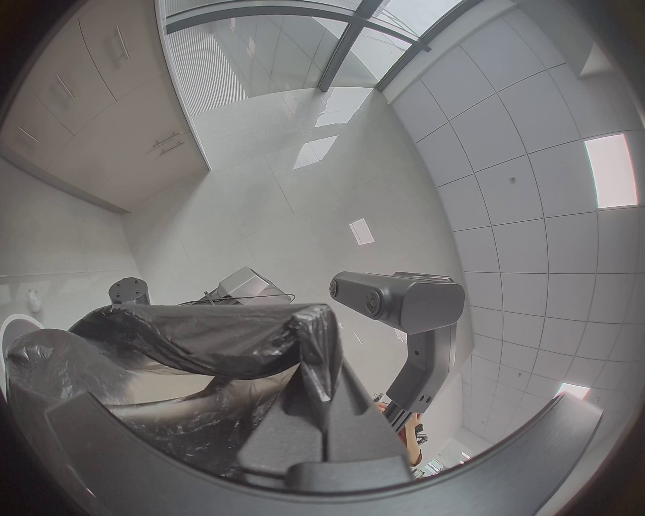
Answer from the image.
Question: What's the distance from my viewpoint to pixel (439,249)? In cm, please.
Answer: About 178 cm

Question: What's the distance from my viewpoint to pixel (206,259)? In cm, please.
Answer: About 103 cm

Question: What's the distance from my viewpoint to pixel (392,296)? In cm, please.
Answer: About 10 cm

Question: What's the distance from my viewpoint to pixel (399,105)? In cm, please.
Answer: About 153 cm

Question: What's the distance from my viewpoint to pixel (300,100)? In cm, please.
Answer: About 125 cm

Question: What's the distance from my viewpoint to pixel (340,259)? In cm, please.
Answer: About 135 cm

